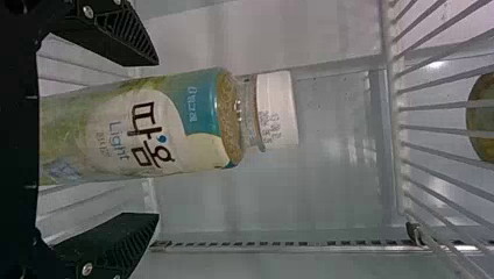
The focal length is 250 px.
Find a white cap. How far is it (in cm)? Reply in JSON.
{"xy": [276, 112], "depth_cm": 11.6}
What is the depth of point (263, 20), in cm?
27.6
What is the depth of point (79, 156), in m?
0.132
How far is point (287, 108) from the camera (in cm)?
11.6
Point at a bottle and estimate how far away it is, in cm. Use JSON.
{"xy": [159, 126], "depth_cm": 11.9}
